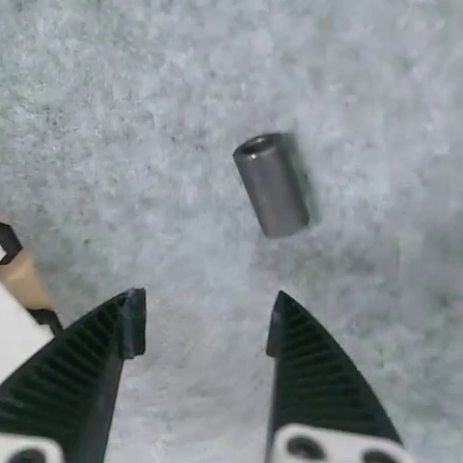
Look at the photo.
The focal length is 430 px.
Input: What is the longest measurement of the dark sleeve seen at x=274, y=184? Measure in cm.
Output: 3.8
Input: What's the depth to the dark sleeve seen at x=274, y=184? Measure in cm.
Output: 15.3
